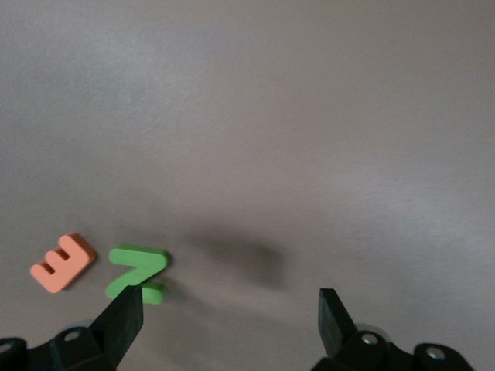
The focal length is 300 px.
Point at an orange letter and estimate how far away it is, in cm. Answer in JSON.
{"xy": [64, 263], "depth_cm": 16.6}
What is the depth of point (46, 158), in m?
0.168
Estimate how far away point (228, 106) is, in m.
0.167
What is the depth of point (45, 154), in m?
0.168
